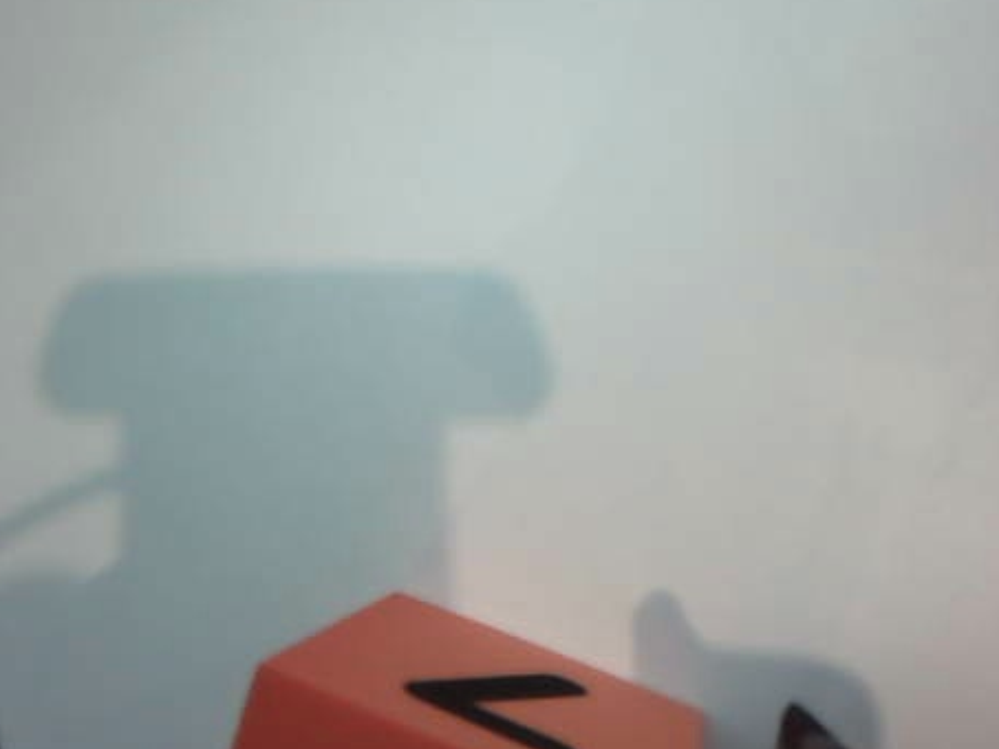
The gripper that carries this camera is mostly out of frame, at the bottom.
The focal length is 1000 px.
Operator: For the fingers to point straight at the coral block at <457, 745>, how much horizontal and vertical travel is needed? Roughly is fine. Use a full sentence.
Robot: The alignment correction needed for the coral block at <457, 745> in the gripper frame is 7mm right and 9mm down.
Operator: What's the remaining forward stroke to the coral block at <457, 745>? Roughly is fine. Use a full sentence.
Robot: Only counting the approach direction, the coral block at <457, 745> is forward of the fingertip plane by 7mm.
